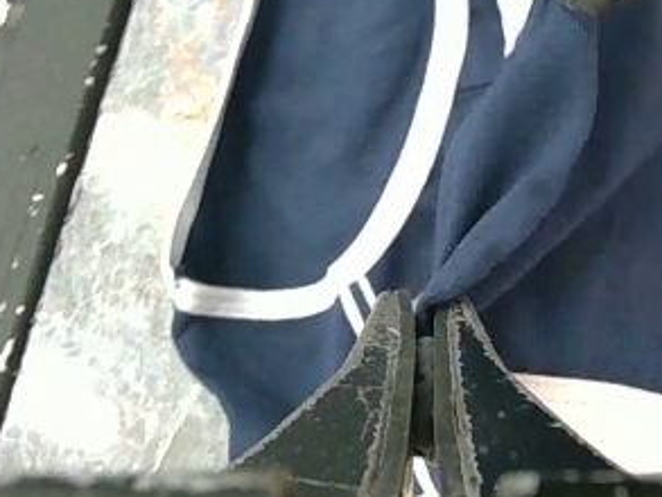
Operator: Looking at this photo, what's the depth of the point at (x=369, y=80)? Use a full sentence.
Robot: The distance from the camera to the point at (x=369, y=80) is 26.0 cm.
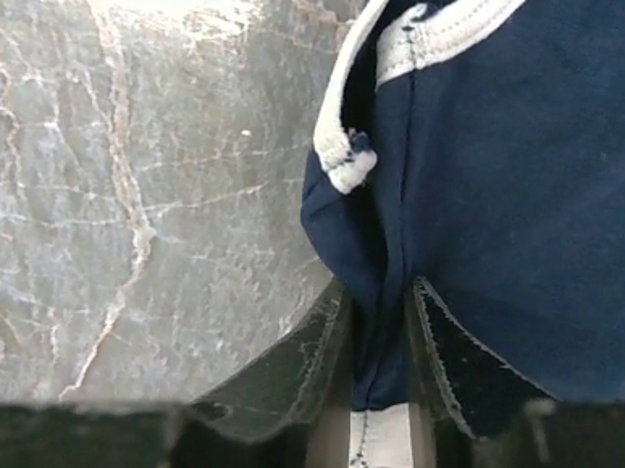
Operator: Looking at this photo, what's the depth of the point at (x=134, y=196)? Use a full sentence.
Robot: The distance from the camera to the point at (x=134, y=196) is 14.5 cm.
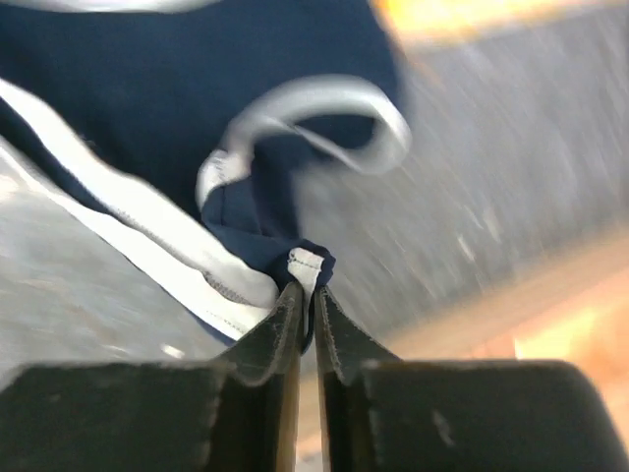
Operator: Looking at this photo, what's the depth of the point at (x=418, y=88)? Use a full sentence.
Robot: The distance from the camera to the point at (x=418, y=88) is 20.7 cm.
